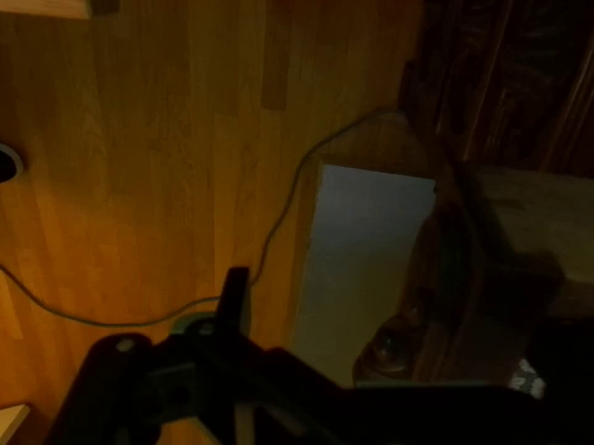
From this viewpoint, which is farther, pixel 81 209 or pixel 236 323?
pixel 81 209

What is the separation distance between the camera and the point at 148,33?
99.3cm

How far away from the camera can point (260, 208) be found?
3.916 ft

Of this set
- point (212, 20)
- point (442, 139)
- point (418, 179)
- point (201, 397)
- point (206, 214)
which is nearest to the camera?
point (201, 397)

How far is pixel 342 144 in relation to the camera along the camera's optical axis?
1072 millimetres

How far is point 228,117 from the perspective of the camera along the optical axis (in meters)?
1.07

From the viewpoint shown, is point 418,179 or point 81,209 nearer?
point 418,179

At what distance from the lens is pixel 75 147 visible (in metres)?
1.16

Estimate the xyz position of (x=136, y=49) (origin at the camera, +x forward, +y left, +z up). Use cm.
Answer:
(101.4, 36.0, 38.9)

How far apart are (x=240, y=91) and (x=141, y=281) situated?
2.244ft

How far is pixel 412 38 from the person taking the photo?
93.7 cm

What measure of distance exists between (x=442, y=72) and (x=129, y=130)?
0.80 meters

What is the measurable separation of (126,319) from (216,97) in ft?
2.72

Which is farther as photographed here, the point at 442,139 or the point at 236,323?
the point at 442,139

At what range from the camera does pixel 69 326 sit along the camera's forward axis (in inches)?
59.98

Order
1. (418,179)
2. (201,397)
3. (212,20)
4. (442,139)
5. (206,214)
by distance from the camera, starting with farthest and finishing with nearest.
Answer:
(206,214), (418,179), (212,20), (442,139), (201,397)

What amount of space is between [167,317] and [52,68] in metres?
0.79

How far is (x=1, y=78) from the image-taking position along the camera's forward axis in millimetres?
1089

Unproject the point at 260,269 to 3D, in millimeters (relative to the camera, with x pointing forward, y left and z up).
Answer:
(1302, 106, -136)

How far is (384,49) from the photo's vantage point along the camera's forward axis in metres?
0.96

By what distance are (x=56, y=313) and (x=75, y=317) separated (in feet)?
0.21

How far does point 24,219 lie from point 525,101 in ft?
4.51

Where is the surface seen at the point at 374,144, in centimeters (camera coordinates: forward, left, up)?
(106.6, -18.0, 18.2)
